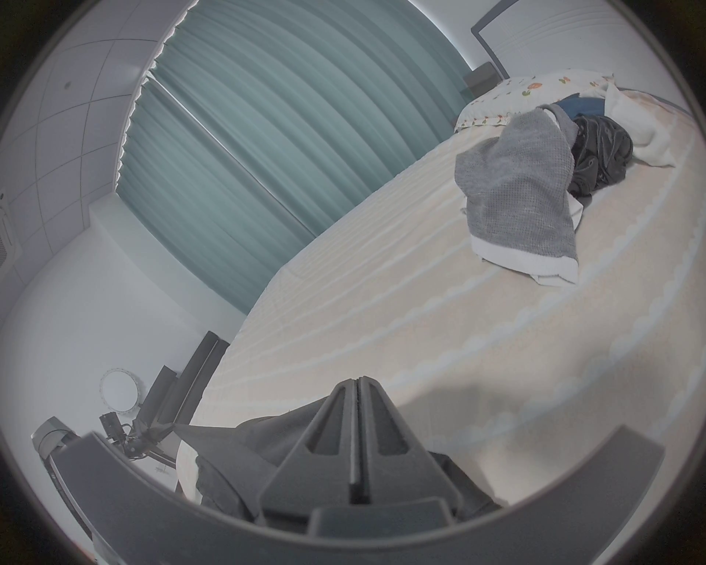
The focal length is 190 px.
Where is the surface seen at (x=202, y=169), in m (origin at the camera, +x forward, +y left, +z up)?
(1.217, 1.304, 0.971)

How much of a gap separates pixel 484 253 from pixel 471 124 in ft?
2.999

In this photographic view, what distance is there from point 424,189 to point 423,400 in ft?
1.820

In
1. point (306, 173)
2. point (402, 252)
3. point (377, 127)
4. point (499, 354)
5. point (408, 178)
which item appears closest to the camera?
point (499, 354)

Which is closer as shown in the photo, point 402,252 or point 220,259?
point 402,252

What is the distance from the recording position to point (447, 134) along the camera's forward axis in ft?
3.322

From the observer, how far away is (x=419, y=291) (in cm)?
27.2

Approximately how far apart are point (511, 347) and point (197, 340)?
8.864ft

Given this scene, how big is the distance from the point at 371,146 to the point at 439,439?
4.682 feet

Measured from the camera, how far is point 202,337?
188.5cm

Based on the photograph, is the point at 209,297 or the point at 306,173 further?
the point at 209,297

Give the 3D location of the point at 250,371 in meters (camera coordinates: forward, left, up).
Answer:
(0.498, 0.307, -0.266)

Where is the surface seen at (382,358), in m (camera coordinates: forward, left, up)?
(0.234, -0.037, -0.098)

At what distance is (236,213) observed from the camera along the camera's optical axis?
148.6cm

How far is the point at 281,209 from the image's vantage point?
1439mm

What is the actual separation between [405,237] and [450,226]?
11.1 cm

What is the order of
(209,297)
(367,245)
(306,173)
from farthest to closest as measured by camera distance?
(209,297), (306,173), (367,245)

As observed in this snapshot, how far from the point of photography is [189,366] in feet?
5.150

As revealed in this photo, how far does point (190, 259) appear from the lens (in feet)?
5.926

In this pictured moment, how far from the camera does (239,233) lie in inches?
63.45

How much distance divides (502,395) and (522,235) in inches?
6.16

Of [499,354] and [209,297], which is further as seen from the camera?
[209,297]

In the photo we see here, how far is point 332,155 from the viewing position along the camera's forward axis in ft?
3.798
